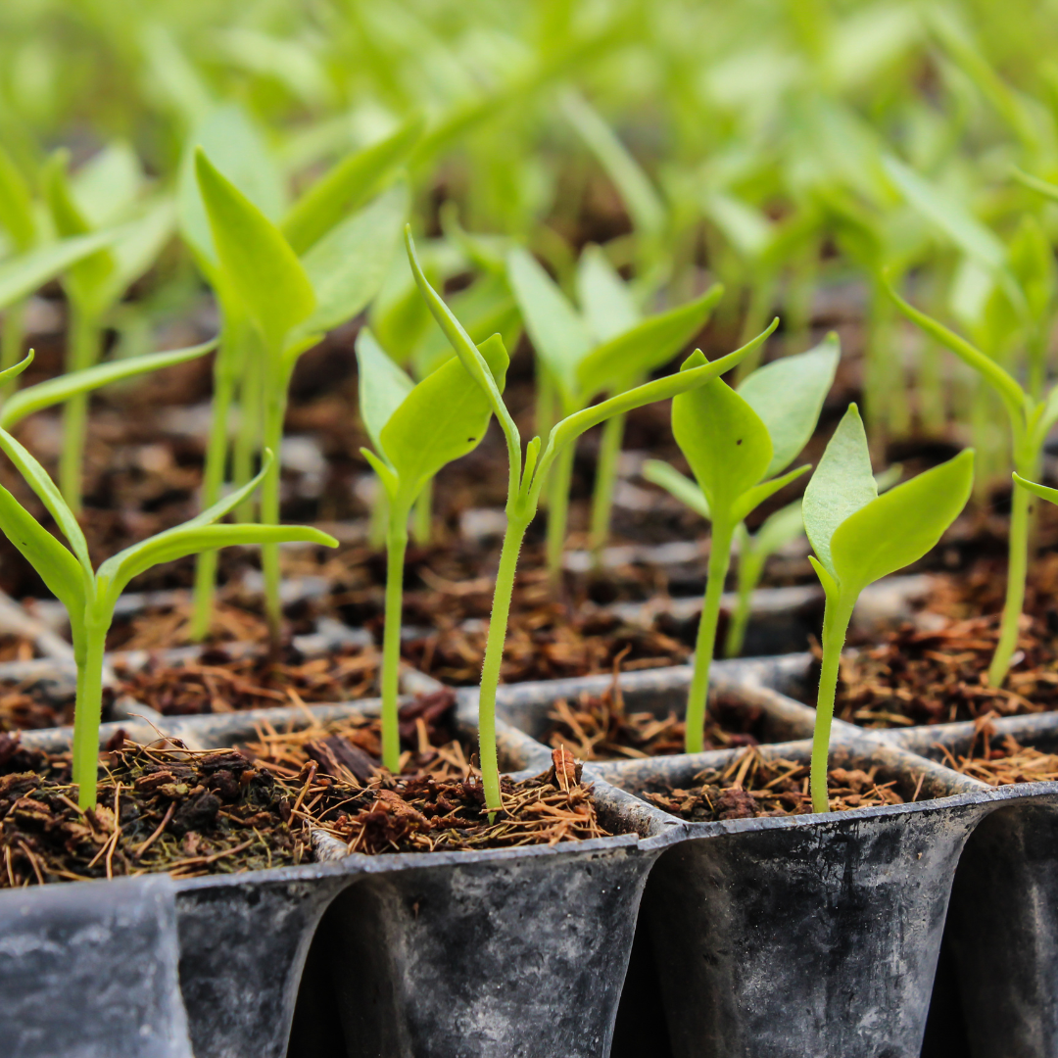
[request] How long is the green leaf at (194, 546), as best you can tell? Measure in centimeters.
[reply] Around 2.9cm, longest side.
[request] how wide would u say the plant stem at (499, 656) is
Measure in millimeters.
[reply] That'd be about 2mm.
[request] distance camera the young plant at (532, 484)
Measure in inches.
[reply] I'd estimate 8.7in.
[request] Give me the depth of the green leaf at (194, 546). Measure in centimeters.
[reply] Around 21.8cm.
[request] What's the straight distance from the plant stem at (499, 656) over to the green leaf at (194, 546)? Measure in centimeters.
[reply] I get 4.1cm.
